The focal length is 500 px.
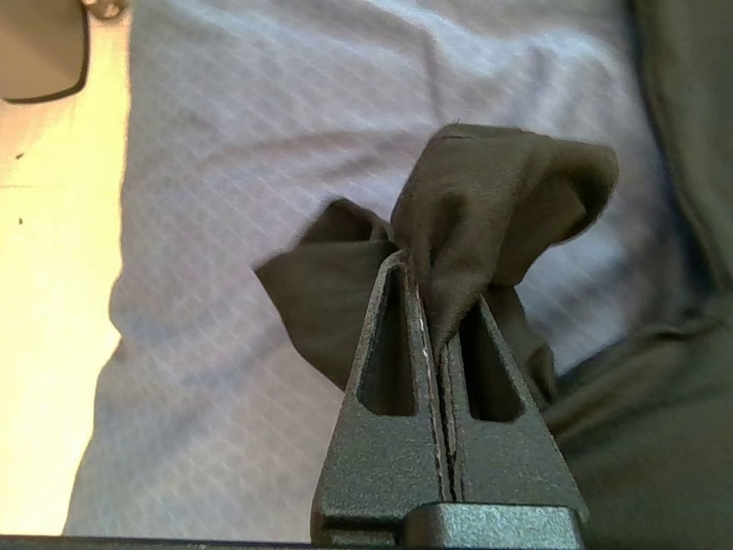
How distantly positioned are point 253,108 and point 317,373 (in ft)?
0.36

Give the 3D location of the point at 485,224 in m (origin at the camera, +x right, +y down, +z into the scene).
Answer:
(0.027, -0.011, 0.112)

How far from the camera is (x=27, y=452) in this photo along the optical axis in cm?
82.1

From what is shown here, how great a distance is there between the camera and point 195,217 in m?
0.20

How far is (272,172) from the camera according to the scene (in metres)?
0.20

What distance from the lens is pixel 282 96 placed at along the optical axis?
7.98 inches

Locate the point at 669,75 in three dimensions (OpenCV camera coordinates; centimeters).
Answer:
(11.9, -7.8, 19.0)

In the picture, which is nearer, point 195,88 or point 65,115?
point 195,88

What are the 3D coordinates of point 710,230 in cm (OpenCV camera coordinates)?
(12.9, -1.7, 18.0)

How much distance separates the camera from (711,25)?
193 mm

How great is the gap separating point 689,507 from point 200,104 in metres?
0.24

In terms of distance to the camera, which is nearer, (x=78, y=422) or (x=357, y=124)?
(x=357, y=124)

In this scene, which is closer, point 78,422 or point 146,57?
point 146,57

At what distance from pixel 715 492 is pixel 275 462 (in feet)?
0.52

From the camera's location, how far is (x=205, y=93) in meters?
0.21

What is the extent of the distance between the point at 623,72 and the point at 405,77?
86 mm

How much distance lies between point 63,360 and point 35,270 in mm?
171

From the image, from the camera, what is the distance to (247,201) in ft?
0.65

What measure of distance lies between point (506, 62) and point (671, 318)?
117mm

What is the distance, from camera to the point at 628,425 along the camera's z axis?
0.565 ft

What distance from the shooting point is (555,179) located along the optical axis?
125 mm
